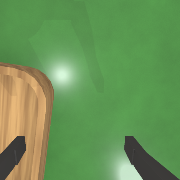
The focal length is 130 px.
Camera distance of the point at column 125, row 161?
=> 20 centimeters
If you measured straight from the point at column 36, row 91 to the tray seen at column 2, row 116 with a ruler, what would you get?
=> 9 centimeters
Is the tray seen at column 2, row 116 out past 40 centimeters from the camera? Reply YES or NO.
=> NO
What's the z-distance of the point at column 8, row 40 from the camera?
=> 16 centimeters
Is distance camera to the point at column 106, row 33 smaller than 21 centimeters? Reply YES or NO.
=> YES
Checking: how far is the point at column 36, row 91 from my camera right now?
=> 13 centimeters
